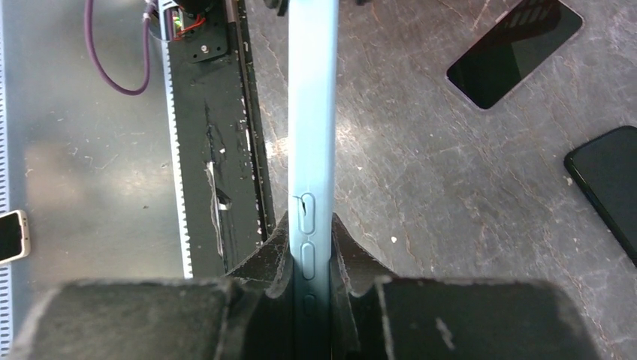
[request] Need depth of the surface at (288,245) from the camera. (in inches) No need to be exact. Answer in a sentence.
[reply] The surface at (288,245) has a depth from the camera of 4 inches.
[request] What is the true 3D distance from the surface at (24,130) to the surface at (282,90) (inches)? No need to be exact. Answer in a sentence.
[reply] The surface at (24,130) and the surface at (282,90) are 19 inches apart.
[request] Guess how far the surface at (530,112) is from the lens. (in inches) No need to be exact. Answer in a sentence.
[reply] From where the picture was taken, the surface at (530,112) is about 15 inches away.
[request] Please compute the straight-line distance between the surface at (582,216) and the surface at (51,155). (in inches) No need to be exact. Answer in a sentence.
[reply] Measured in 3D, the distance from the surface at (582,216) to the surface at (51,155) is 31 inches.
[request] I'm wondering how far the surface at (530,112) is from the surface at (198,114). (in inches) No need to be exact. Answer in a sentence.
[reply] A straight line from the surface at (198,114) to the surface at (530,112) would be 17 inches long.
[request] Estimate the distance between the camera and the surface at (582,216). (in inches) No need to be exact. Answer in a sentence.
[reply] From where the picture was taken, the surface at (582,216) is about 14 inches away.
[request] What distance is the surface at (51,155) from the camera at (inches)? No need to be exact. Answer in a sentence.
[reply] The camera sees the surface at (51,155) at a depth of 22 inches.
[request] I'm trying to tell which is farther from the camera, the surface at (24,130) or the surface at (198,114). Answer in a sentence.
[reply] Given the surface at (24,130) and the surface at (198,114), the farther one from the lens is the surface at (24,130).
